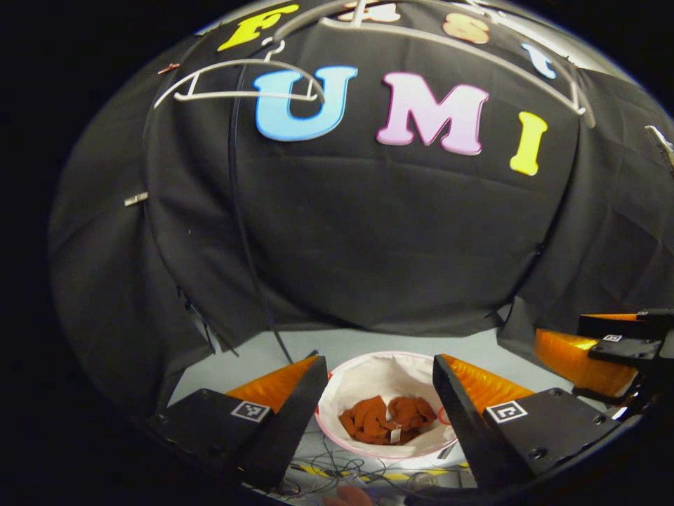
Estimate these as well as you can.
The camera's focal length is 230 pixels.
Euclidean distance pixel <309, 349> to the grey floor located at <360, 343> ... 10.4 inches.
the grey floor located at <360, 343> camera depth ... 41.4 inches.
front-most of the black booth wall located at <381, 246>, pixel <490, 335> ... The black booth wall located at <381, 246>.
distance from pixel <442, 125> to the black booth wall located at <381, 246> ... 19.9 inches.
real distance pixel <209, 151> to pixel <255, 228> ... 14.8 inches.
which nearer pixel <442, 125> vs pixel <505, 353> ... Pixel <442, 125>.
